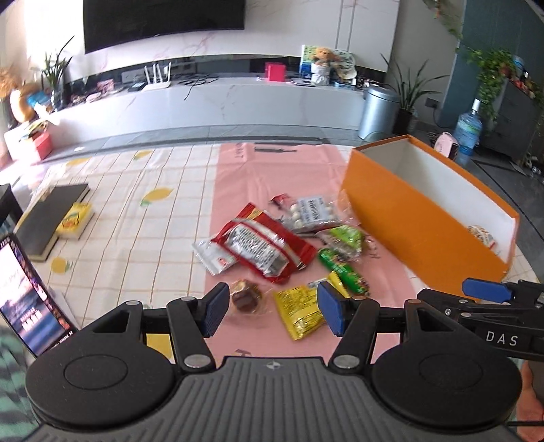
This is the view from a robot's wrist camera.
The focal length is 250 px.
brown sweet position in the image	(x=245, y=298)
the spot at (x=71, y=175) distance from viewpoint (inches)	18
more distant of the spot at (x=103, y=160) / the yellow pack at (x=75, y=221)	spot at (x=103, y=160)
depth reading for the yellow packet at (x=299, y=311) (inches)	11
